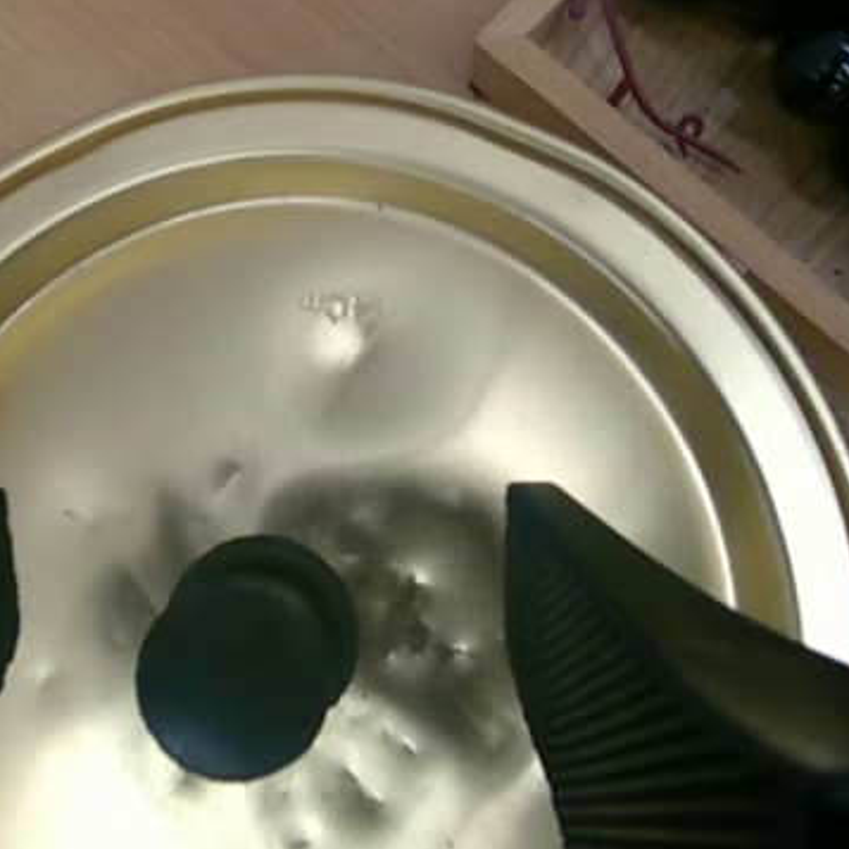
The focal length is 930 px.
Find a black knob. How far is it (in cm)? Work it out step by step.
Pixel: (250, 657)
Opposite edges: (181, 767), (312, 552)
Size in the image = √((312 - 181)² + (767 - 552)²) = 252 px
Real size ≈ 3.2 cm
Distance from the camera = focal length × real size / size in the image = 930 × 3.2 / 252 = 11.8 cm
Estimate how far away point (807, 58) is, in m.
0.174
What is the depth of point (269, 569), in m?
0.119
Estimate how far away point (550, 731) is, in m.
0.101
